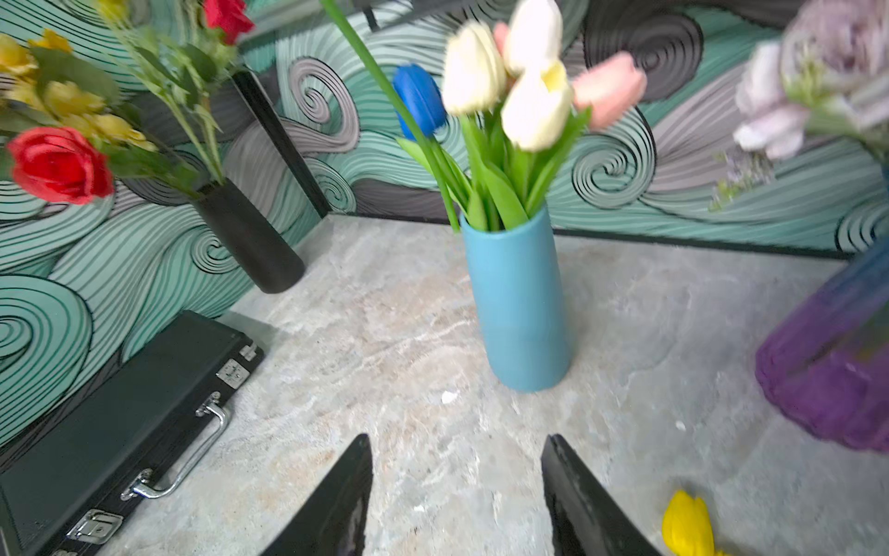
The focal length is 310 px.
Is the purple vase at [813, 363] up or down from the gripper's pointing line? down
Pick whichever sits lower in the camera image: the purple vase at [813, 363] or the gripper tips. the gripper tips
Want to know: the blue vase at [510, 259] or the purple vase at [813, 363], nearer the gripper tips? blue vase
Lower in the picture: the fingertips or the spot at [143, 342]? the fingertips
